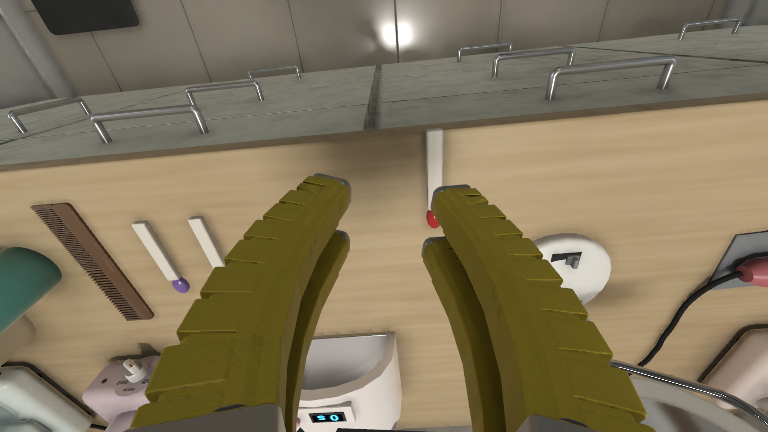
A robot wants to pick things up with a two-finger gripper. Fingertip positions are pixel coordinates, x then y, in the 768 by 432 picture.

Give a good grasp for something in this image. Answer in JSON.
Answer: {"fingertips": [[150, 259], [180, 257]]}

